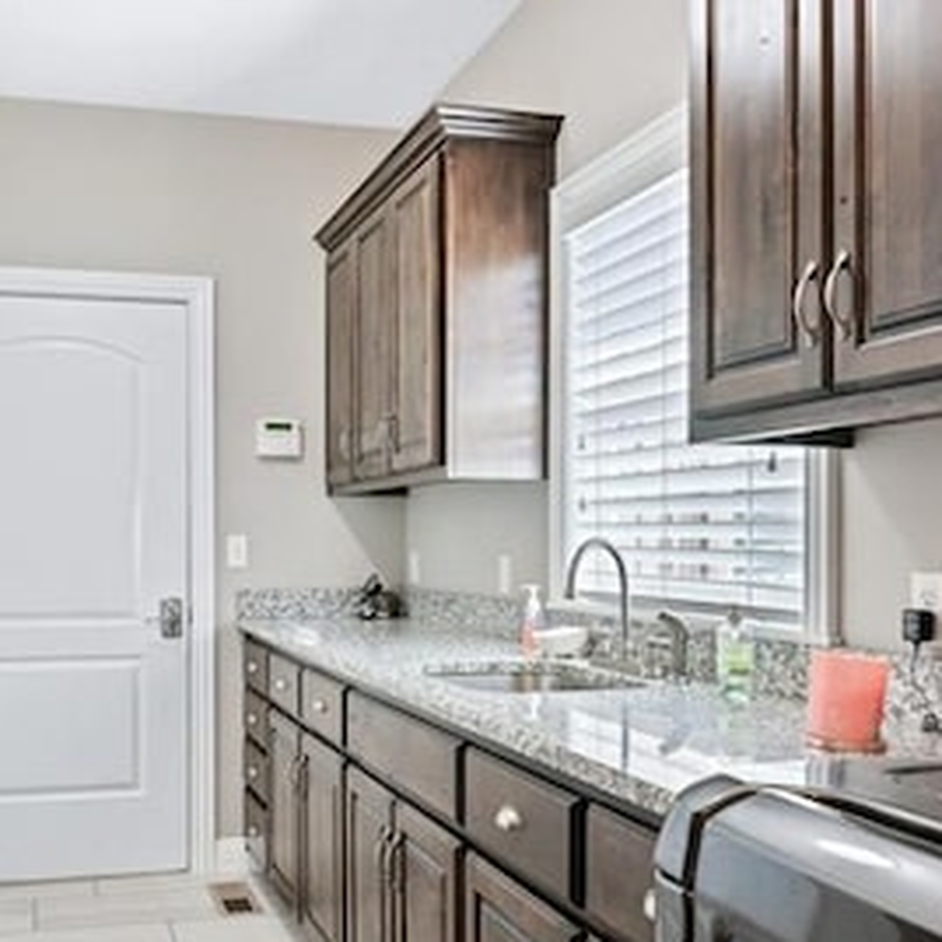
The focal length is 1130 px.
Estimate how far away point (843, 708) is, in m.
1.60
